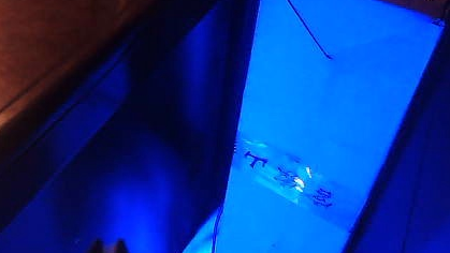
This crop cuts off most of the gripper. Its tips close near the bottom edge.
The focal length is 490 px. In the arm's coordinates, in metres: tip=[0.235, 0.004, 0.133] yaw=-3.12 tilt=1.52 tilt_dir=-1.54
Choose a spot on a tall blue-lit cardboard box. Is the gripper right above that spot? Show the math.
Tall blue-lit cardboard box: pixel (330, 116)
Where the gripper would land: below the image
Gap right in the image ≈ 0.134 m
Gap up in the image ≈ 0.226 m
Image right, in the arm's axes = (cos(yaw), sin(yaw)) = (cos(-3.12), sin(-3.12)) = (-1.000, -0.022)
Image up, in the arm's axes = (-sin(yaw), cos(yaw)) = (0.022, -1.000)
Move = gap right * image right + gap up * image up = 0.134 * (-1.000, -0.022) + 0.226 * (0.022, -1.000) = (-0.129, -0.229) m
Goal = tip + move = (0.235, 0.004) + (-0.129, -0.229) = (0.106, -0.225) m
Distance to move = sqrt((-0.129)^2 + (-0.229)^2) = 0.263 m
Lined up (within 0.02 m)? 0.263 >= 0.02, so no
